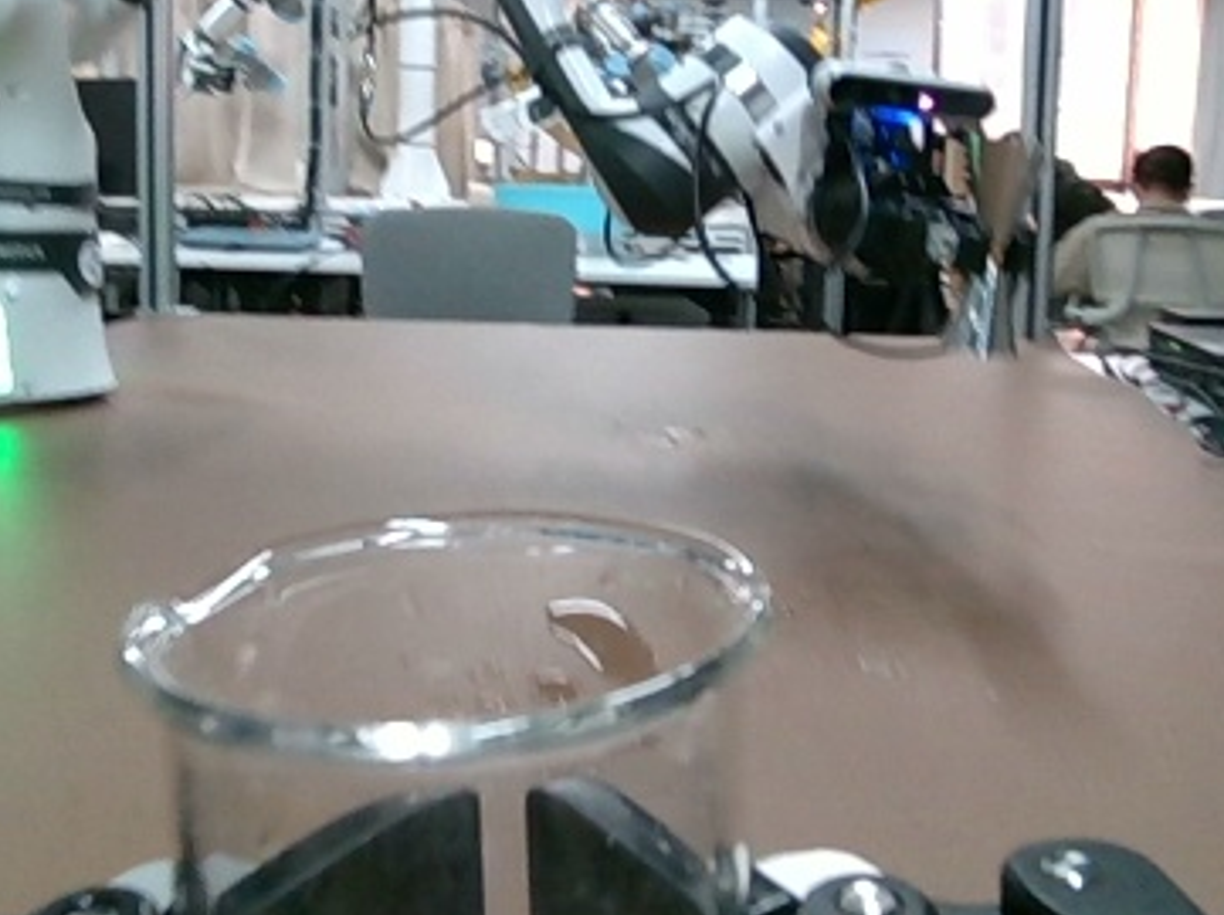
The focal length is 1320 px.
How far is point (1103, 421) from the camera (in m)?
1.189
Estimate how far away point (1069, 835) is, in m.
0.456
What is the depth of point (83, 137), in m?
1.106
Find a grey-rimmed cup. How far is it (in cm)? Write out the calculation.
Pixel: (469, 869)
Edges: (181, 811), (730, 811)
Span in the image = 730 - 181 = 549 px
Actual span: about 4.1 cm
Depth = focal length * actual span / span in the image = 1320 * 4.1 / 549 = 9.9 cm
